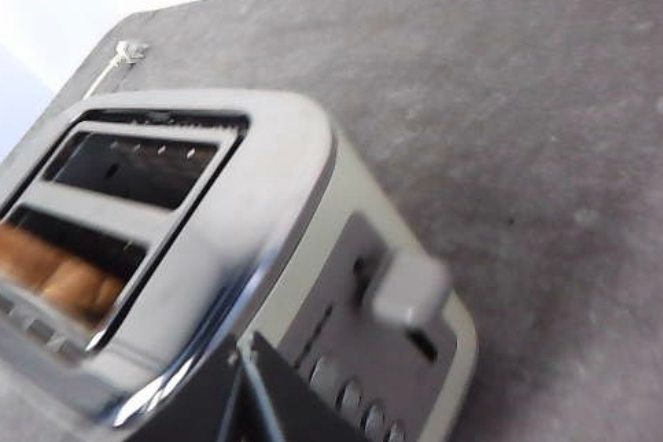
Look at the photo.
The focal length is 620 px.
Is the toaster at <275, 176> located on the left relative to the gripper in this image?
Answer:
Nope.
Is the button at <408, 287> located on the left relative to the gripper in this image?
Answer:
Nope.
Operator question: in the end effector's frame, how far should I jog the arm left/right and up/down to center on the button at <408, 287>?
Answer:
5.8 cm right; 2.7 cm down.
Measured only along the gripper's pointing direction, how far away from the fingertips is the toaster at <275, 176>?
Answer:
11.1 cm.
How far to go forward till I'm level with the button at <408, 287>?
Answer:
9.4 cm.
